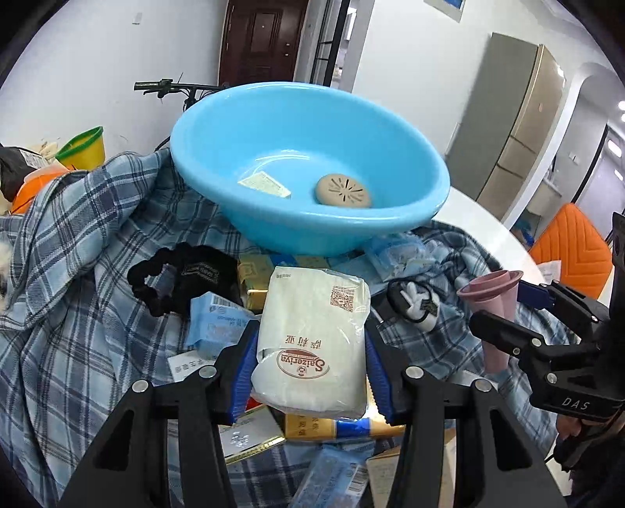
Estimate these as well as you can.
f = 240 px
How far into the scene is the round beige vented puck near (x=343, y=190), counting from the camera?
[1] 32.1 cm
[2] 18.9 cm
1
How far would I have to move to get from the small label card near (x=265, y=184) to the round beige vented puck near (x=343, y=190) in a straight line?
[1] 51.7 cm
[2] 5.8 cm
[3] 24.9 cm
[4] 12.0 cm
4
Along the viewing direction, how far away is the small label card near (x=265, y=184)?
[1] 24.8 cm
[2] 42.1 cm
1
